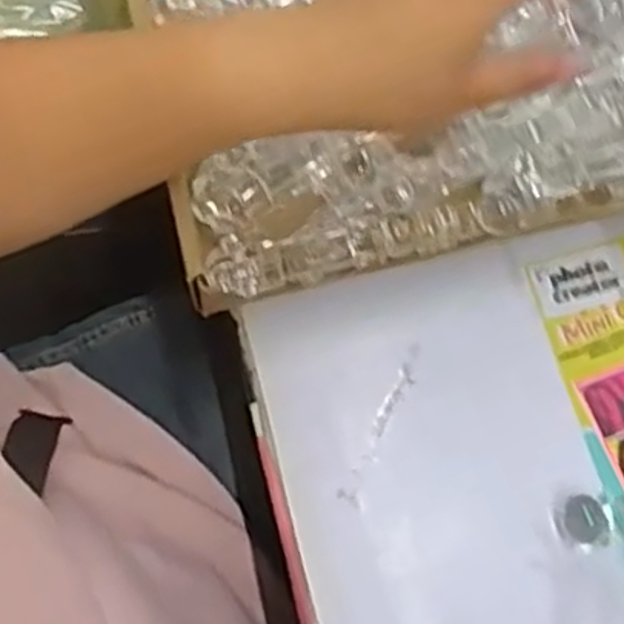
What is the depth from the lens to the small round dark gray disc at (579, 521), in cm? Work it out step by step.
Opposite edges: (553, 521), (612, 521)
Physical size across the line of sight ≈ 2.6 cm
Apparent size = 612 − 553 = 59 px
Focal length ≈ 950 px
Depth = focal length × physical size / apparent size = 950 × 2.6 / 59 = 41.9 cm
